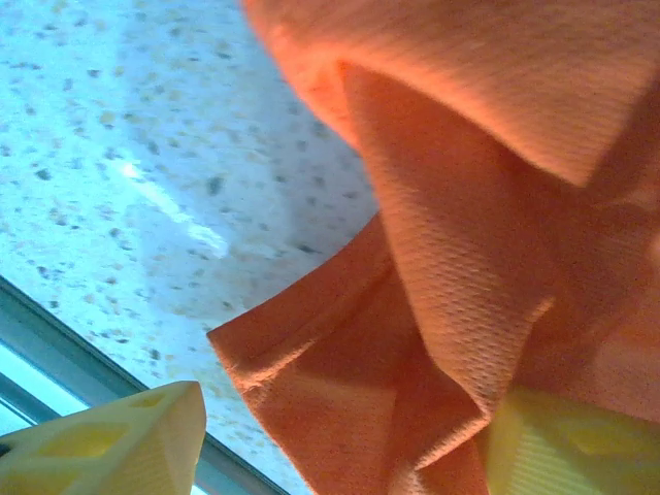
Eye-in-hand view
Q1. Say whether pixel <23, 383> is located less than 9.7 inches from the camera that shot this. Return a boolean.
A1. True

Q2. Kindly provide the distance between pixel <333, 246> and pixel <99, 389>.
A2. 3.4 inches.

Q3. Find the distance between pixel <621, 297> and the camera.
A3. 3.3 inches.

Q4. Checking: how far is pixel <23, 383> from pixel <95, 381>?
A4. 0.9 inches.

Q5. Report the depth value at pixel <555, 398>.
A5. 3.1 inches.

